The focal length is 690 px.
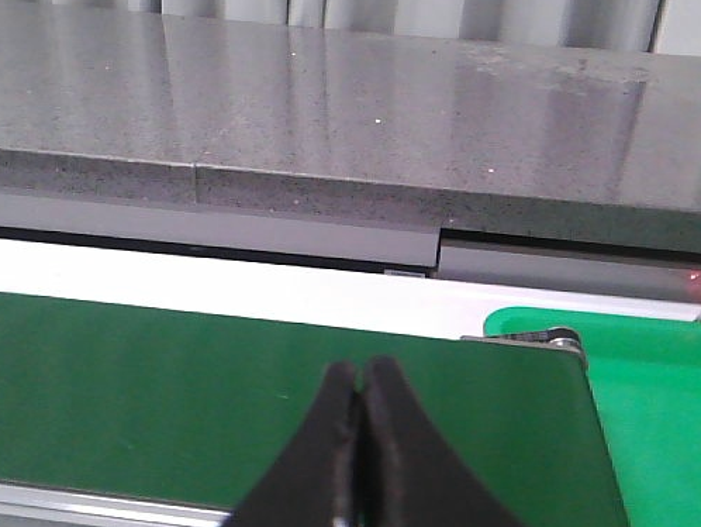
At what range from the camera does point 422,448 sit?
3.31 inches

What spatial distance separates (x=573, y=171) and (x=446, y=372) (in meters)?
0.312

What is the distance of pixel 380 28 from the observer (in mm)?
1151

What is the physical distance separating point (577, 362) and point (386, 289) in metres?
0.226

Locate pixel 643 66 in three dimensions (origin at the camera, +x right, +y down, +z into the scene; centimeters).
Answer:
(44.0, -29.4, 102.5)

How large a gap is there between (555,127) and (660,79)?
1.025ft

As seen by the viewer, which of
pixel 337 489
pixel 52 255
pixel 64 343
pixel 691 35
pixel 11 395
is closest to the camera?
pixel 337 489

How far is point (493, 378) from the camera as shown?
415mm

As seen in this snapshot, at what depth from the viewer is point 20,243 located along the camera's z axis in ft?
2.188

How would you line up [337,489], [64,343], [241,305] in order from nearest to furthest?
[337,489]
[64,343]
[241,305]

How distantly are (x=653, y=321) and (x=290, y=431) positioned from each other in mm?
320

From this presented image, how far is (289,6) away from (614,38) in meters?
0.541

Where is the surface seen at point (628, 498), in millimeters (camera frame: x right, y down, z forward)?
(169, 142, 431)

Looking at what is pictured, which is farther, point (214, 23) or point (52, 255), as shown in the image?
point (214, 23)

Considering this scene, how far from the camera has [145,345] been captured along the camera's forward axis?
43.0 cm

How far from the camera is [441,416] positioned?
38.7 centimetres

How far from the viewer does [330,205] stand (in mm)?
615

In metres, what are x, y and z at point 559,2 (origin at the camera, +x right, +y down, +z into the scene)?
(0.338, -0.422, 1.100)

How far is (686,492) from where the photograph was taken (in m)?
0.437

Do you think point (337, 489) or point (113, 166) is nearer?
point (337, 489)

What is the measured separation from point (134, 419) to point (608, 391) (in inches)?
13.19

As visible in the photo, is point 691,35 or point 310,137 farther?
point 691,35

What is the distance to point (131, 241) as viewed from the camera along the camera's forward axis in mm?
667
